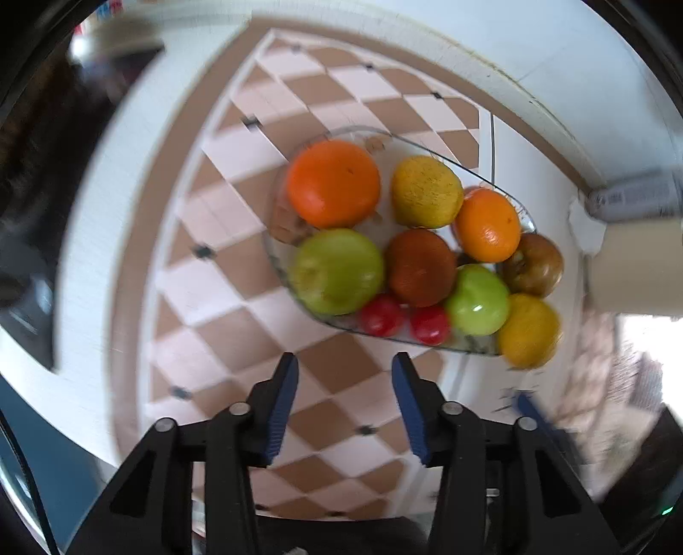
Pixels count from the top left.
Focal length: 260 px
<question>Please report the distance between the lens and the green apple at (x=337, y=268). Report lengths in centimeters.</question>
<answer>14 cm.</answer>
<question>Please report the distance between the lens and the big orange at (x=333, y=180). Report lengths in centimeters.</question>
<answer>14 cm.</answer>
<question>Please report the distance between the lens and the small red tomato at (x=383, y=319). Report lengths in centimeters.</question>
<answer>17 cm.</answer>
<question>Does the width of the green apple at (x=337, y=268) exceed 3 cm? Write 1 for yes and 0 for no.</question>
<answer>1</answer>
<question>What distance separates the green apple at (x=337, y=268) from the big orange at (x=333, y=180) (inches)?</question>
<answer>2 in.</answer>
